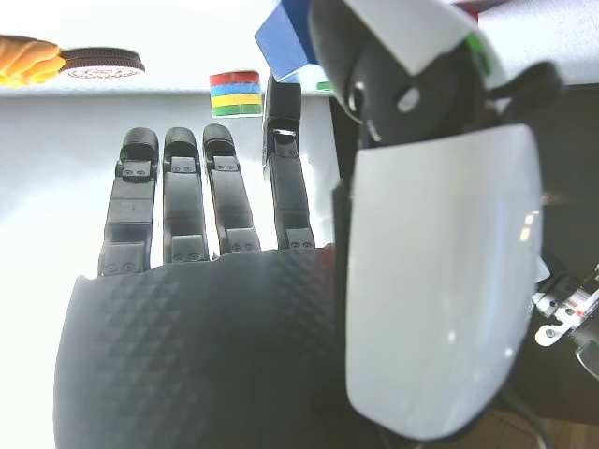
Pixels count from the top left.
(1) Guess how far point 248,95 is from the lens. (Unit: centimetres) Reply in plain English.
Solution: Depth: 29.0 cm.
(2) Calculate the distance from point 249,71 to point 248,95. (Unit: centimetres) Reply in plain English.
Solution: Approximately 2.3 cm.
(3) How far into the scene is point 249,71, counting from the camera (centimetres)? Reply in plain English.
Solution: Somewhere near 28.5 cm.
